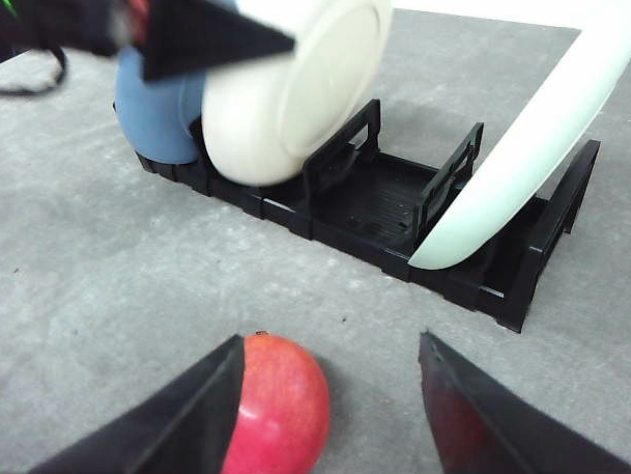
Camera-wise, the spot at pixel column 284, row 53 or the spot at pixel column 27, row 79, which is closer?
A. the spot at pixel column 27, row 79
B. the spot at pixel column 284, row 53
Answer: B. the spot at pixel column 284, row 53
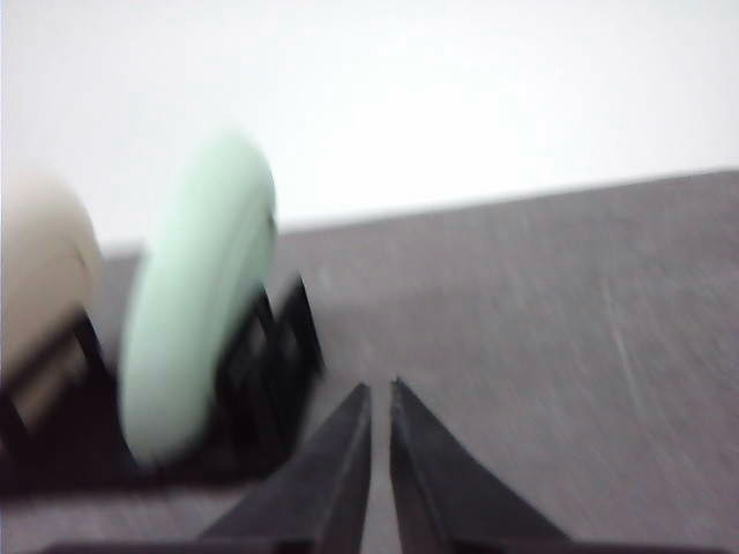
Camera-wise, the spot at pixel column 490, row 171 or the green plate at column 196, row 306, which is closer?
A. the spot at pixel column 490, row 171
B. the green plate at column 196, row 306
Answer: B. the green plate at column 196, row 306
